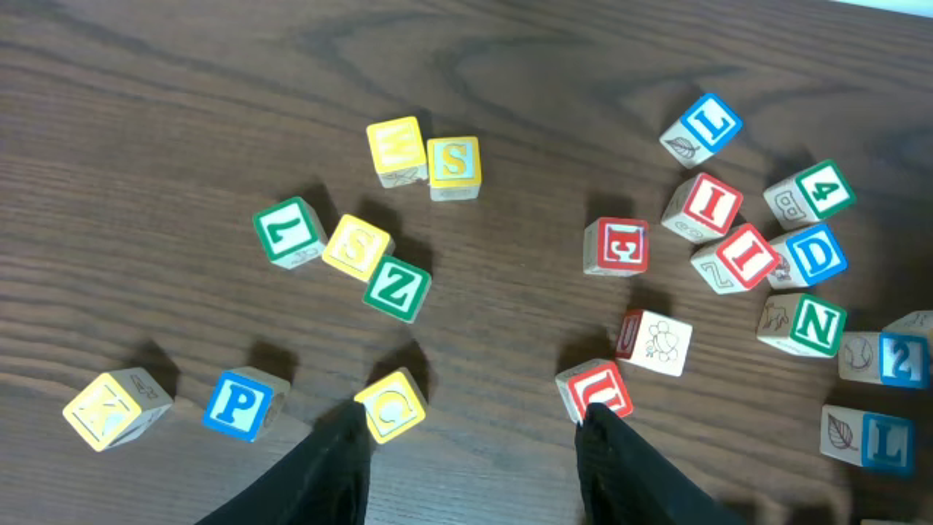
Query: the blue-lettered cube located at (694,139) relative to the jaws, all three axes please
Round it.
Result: Right by 5 in, then up by 1 in, then forward by 9 in.
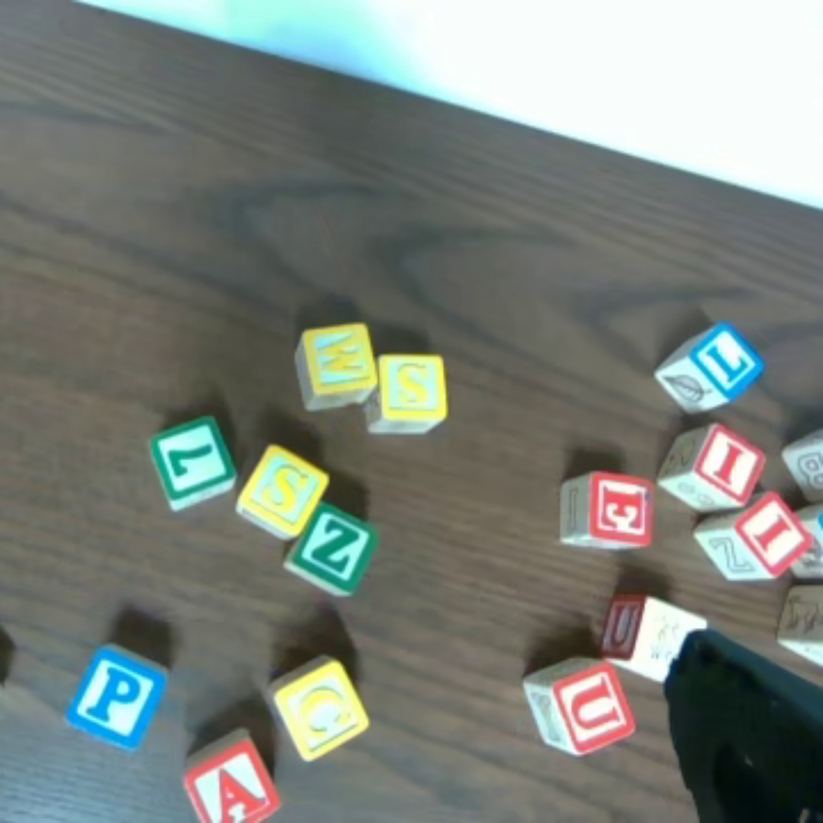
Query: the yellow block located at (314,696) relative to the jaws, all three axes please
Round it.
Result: Right by 0 in, then down by 6 in, then forward by 6 in.
